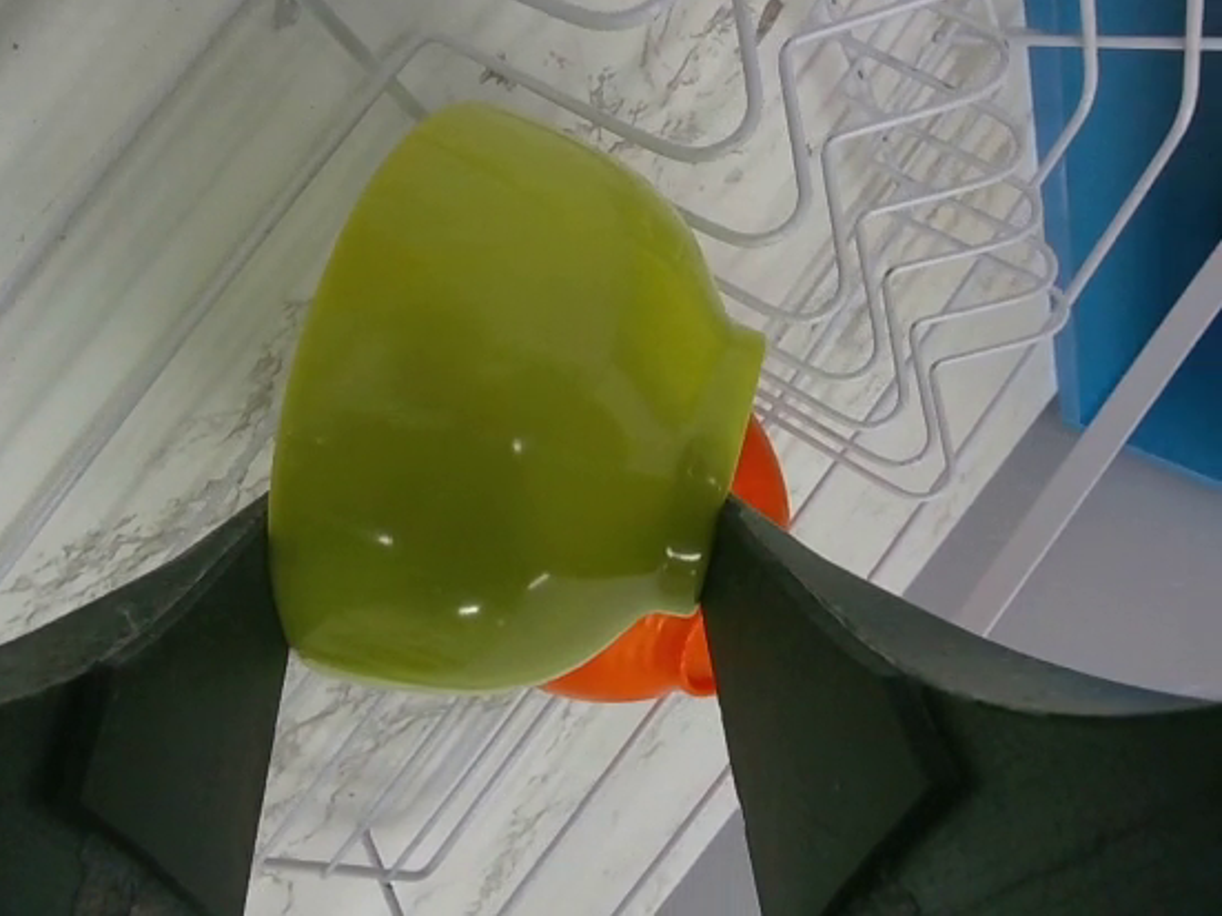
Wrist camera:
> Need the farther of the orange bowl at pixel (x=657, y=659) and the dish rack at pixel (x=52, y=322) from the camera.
I think the orange bowl.
